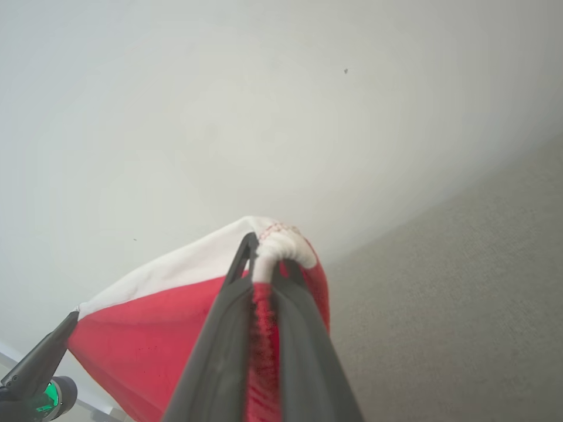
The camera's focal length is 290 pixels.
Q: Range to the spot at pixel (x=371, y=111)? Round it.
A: 17 in from the camera.
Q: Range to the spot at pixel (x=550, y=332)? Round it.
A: 8 in from the camera.
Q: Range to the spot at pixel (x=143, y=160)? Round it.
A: 21 in from the camera.
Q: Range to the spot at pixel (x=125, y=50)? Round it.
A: 17 in from the camera.
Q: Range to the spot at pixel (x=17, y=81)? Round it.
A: 19 in from the camera.
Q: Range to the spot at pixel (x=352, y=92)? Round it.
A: 16 in from the camera.
